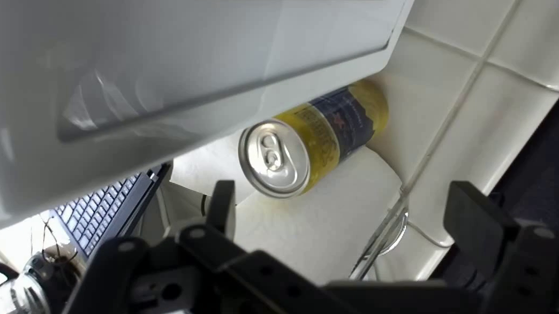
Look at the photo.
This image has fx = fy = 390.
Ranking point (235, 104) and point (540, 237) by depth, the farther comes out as point (235, 104).
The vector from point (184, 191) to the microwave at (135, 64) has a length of 43.5 centimetres.
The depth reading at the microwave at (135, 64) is 10.4 centimetres.
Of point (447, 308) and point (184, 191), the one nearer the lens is point (447, 308).
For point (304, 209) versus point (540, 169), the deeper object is point (540, 169).
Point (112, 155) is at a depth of 11.2 centimetres.
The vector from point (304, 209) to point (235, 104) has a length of 13.6 centimetres.
